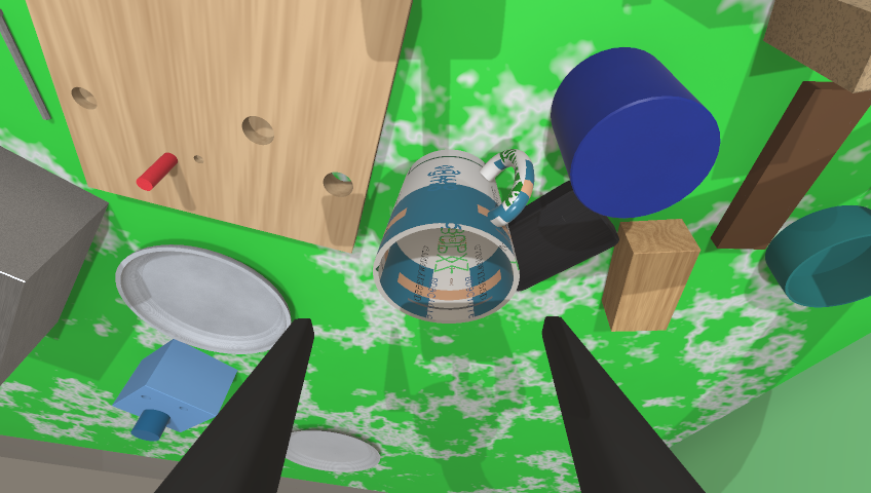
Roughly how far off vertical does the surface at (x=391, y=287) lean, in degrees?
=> About 4 deg.
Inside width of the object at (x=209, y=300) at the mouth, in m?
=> About 0.14 m.
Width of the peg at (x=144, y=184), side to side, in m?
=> About 0.01 m.
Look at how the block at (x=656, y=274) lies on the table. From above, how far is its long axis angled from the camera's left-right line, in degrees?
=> About 83 deg.
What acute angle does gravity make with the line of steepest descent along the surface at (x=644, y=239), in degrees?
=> About 0 deg.
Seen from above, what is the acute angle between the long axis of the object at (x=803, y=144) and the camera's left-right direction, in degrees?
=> About 89 deg.
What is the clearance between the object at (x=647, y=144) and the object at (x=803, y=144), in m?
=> About 0.07 m.
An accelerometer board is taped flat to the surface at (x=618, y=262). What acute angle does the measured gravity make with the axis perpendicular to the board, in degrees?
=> About 90 deg.
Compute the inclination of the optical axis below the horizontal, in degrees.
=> About 47 deg.
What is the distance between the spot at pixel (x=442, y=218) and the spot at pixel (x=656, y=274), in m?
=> About 0.17 m.
